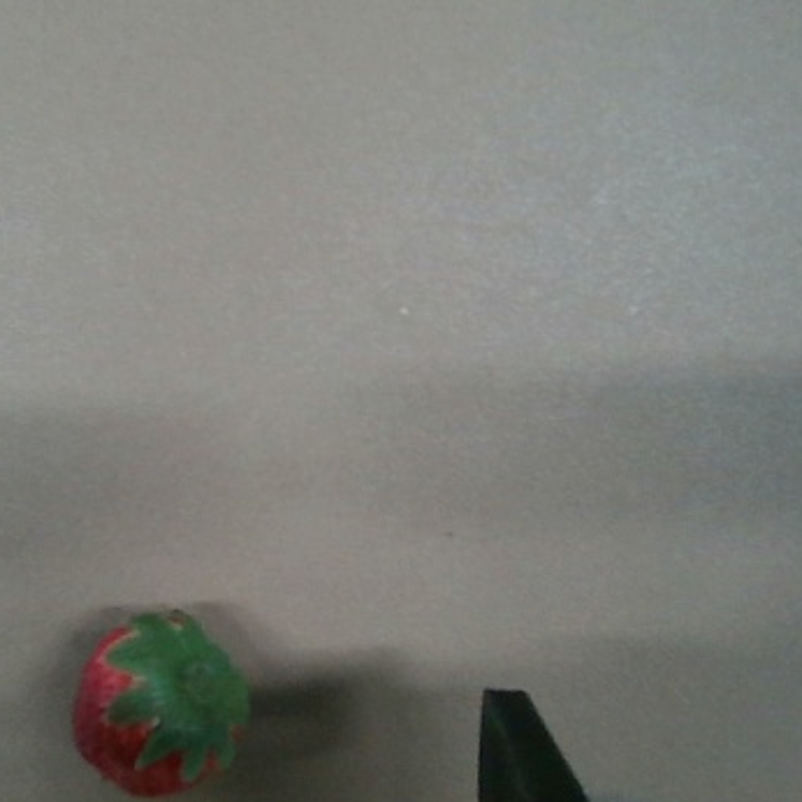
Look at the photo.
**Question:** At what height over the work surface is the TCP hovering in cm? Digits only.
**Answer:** 1.6

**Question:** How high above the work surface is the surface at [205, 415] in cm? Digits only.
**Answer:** 0.0

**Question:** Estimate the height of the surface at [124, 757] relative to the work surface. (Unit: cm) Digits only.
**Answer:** 2.9

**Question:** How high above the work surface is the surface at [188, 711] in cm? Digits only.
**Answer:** 2.7

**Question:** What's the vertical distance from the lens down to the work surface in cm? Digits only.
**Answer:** 17.7

